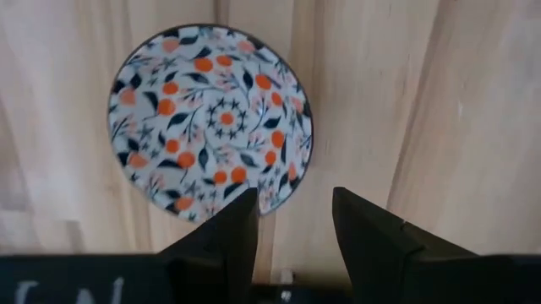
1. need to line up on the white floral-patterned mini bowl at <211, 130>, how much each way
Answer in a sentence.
Correction is 0.057 m left and 0.002 m up.
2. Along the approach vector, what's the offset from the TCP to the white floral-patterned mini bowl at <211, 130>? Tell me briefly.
0.104 m or so.
